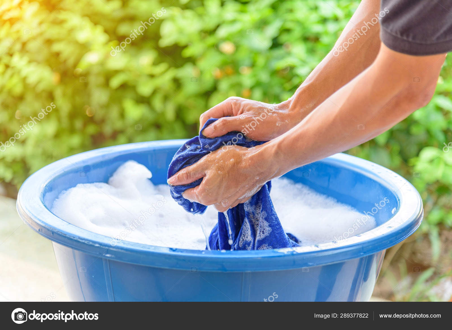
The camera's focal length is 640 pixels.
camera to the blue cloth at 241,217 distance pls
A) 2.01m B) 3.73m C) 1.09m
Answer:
C
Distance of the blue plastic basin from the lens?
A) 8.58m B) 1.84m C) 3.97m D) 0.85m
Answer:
D
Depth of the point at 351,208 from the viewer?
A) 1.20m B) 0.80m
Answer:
A
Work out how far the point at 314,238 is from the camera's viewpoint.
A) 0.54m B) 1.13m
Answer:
B
